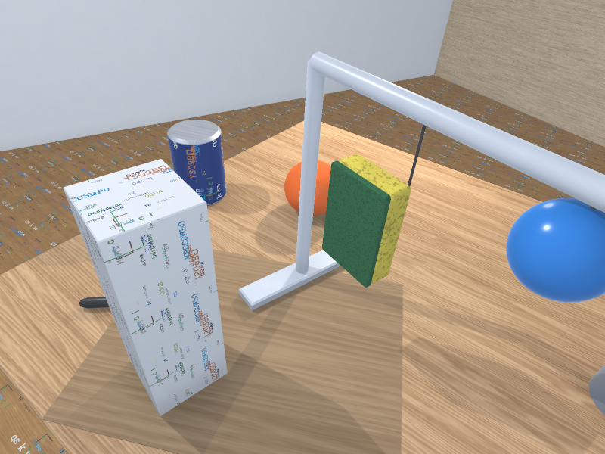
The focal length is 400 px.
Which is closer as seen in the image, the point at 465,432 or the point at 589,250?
the point at 589,250

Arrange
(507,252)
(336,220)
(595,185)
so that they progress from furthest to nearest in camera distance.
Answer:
(336,220), (507,252), (595,185)

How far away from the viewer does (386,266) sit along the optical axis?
13.46 inches

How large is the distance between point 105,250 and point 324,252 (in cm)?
32.0

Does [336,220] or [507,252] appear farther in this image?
[336,220]

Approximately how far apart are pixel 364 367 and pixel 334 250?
0.433 feet

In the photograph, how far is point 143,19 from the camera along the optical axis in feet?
8.101

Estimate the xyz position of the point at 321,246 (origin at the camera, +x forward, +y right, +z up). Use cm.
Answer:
(54.4, 2.5, -2.6)

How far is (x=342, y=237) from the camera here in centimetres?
34.4

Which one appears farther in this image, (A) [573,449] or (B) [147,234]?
(A) [573,449]

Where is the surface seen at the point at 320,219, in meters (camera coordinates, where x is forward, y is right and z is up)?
(0.591, 0.027, 0.012)

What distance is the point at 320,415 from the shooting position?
36.2 centimetres

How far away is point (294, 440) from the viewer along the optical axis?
0.344 metres

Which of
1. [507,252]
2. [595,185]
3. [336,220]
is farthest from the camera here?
[336,220]

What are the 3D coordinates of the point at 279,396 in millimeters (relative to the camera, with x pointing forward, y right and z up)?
(374, -22, -160)

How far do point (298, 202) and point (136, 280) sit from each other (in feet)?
1.070

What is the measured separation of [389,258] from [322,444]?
0.561ft

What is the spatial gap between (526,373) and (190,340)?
0.338 metres

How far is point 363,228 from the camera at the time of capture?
1.035ft

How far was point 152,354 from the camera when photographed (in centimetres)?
30.3

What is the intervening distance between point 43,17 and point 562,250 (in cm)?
281.9

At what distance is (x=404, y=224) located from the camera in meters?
0.592

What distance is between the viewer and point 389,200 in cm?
28.6
